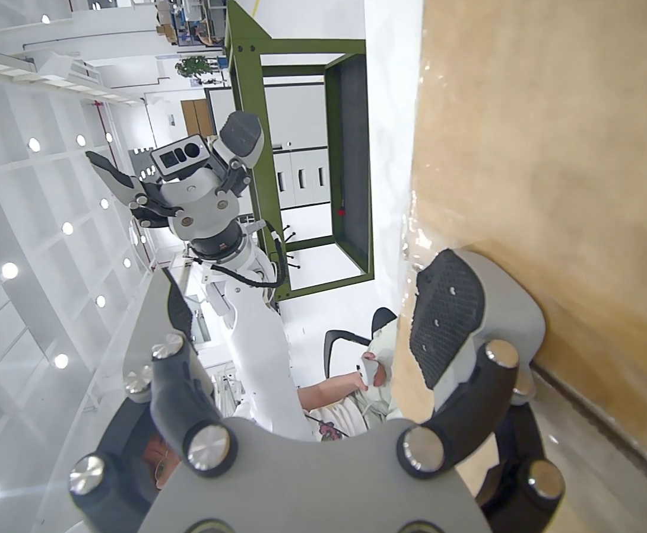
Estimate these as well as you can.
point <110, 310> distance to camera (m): 5.107
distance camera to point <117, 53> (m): 4.052
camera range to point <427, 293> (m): 0.097
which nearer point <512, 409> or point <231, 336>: point <512, 409>
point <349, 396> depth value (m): 0.870
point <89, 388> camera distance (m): 4.437
